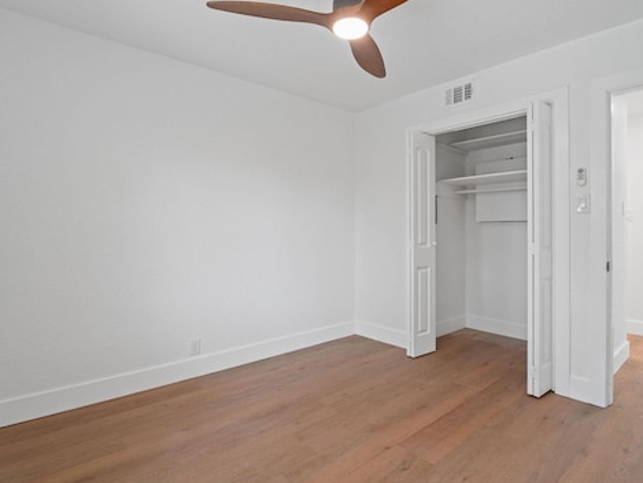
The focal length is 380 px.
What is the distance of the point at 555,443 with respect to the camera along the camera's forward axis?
84.1 inches

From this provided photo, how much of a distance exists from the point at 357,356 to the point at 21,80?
11.2 feet

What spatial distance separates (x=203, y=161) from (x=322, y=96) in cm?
147

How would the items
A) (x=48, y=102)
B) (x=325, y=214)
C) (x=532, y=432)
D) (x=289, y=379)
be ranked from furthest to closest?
(x=325, y=214) → (x=289, y=379) → (x=48, y=102) → (x=532, y=432)

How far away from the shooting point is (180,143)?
10.8ft

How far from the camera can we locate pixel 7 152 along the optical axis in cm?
261

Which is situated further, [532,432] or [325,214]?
[325,214]

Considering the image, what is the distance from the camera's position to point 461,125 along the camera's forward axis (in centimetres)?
345

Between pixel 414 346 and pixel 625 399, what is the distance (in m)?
1.69

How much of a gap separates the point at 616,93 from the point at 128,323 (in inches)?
156

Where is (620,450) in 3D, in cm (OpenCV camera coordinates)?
(170, 119, 204)

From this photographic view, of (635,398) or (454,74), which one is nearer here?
(635,398)

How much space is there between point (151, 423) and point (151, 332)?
769mm

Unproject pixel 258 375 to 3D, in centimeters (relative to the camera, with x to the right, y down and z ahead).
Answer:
(-53, 116, 335)

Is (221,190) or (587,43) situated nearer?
(587,43)

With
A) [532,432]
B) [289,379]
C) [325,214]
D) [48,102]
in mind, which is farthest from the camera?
[325,214]

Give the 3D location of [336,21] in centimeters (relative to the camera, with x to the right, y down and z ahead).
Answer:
(8, -113, 193)

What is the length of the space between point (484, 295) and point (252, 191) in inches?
120

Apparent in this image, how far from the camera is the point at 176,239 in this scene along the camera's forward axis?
3.26 meters

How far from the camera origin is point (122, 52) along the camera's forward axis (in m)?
3.01

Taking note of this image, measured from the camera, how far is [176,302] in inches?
128

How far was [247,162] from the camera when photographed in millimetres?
3679

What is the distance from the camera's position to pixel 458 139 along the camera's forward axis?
4.54m
